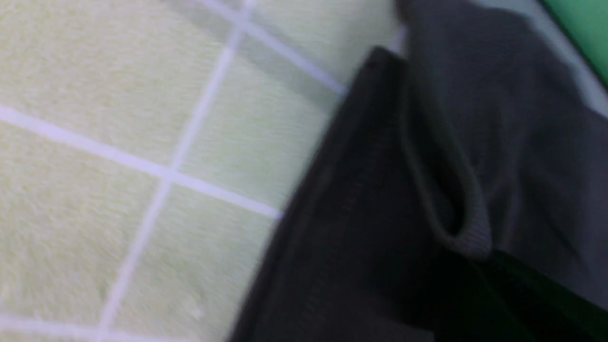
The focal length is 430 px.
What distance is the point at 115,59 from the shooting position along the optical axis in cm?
8.9

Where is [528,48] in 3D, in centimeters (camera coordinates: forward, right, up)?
(16.7, 8.6, 5.0)

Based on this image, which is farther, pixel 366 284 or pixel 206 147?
pixel 366 284

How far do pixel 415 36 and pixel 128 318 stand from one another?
0.110m

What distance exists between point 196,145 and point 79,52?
0.030 metres

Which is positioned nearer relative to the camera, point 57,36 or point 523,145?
point 57,36

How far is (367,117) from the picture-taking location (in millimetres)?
126

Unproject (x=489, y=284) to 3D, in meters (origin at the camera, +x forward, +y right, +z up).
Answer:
(0.098, 0.042, -0.025)

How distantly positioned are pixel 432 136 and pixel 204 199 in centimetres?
7.1

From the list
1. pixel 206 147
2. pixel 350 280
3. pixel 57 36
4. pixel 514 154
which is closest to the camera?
pixel 57 36

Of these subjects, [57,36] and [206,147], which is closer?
[57,36]

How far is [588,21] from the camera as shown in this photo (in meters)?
0.179

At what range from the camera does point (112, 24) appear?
87 mm

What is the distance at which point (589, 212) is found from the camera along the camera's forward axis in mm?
198

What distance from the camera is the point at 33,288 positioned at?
8.8 centimetres

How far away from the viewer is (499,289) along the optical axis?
9.7cm

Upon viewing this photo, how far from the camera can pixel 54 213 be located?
0.087 meters

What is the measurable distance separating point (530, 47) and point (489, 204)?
0.063 m

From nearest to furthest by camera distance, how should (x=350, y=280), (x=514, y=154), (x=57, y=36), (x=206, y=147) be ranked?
(x=57, y=36) < (x=206, y=147) < (x=350, y=280) < (x=514, y=154)

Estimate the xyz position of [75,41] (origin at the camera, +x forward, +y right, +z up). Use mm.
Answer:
(84, -45, 26)

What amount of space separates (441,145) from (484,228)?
0.029 metres

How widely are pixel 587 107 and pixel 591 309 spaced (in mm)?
142

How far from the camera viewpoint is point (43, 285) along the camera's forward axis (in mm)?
89
